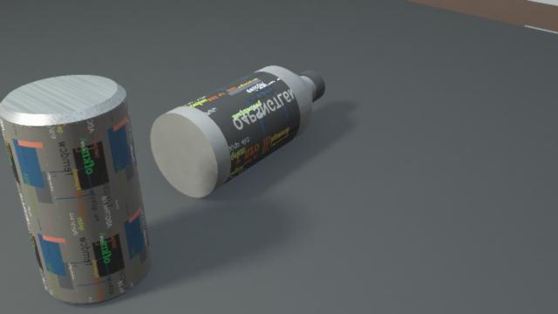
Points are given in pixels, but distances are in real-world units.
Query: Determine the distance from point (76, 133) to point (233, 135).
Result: 15 cm
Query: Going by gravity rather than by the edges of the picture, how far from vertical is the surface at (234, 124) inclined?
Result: 39 deg
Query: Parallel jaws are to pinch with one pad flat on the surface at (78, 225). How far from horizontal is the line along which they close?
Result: 0 deg
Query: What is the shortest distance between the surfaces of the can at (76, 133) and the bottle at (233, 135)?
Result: 7 cm
